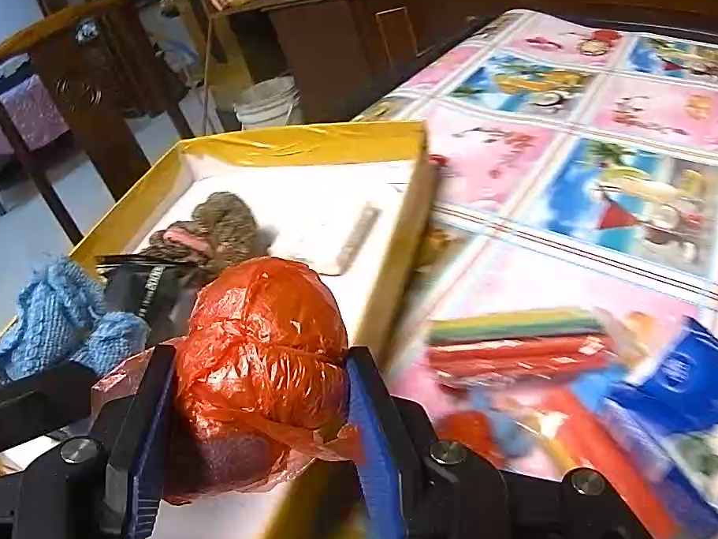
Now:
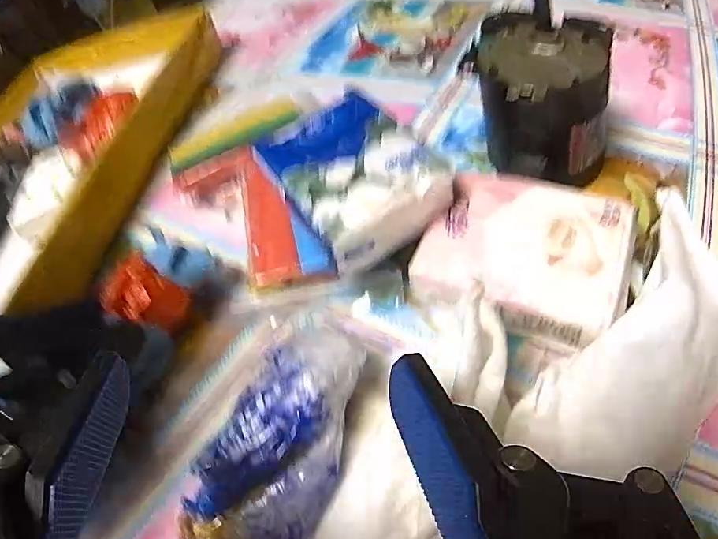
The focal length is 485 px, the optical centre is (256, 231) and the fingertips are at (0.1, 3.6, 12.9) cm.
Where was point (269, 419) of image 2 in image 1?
out of view
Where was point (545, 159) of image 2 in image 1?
out of view
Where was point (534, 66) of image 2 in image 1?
out of view
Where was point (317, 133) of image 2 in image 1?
[680, 379]
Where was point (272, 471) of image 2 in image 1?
out of view
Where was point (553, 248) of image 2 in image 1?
out of view
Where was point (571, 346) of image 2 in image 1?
out of view
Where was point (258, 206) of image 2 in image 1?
[601, 448]
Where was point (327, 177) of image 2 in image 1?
[717, 447]
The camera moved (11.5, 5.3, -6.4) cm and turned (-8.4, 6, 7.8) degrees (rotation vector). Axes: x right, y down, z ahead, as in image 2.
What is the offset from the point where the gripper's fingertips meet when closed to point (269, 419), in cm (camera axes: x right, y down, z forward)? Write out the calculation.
Same point in image 1: out of view, so can't triangulate
Depth ≈ 12.5 cm
Right of the camera ≈ 0.3 cm
Down from the camera ≈ 5.1 cm
Offset = (right, down, depth) - fingertips = (0.3, 5.1, 12.5) - (0.1, 3.6, 12.9) = (0.2, 1.5, -0.4) cm
Is that point where the fingertips would close? maybe
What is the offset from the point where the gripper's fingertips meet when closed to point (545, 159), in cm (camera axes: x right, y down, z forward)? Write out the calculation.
Same point in image 1: out of view, so can't triangulate
Depth ≈ 16.6 cm
Right of the camera ≈ 11.4 cm
Down from the camera ≈ -2.8 cm
Offset = (right, down, depth) - fingertips = (11.4, -2.8, 16.6) - (0.1, 3.6, 12.9) = (11.3, -6.4, 3.7) cm
Is that point where the fingertips would close? no
